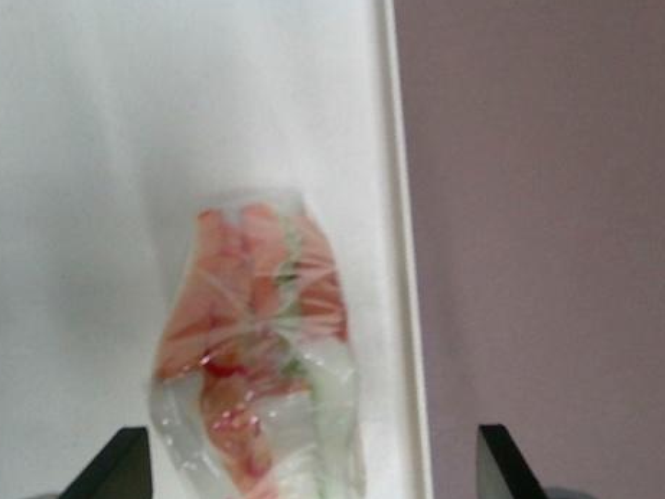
Operator: quick q: the cream-beige tray seen at (59, 67) under 9 cm from the cam?
Robot: No.
Operator: The sandwich seen at (258, 384) — depth? I need it in cm. A rough figure will do.
Robot: 18 cm.
Operator: How far back from the lens is the spot at (85, 319)? I need it in cm. A rough figure will do.
Robot: 22 cm.
Operator: I want the depth gap: how far behind the spot at (495, 442) is the spot at (430, 23)? I need it in cm. A rough figure will do.
Robot: 13 cm.
Operator: Tell me the distance from the camera to the spot at (6, 491). I need it in cm. A rough figure will do.
Robot: 21 cm.
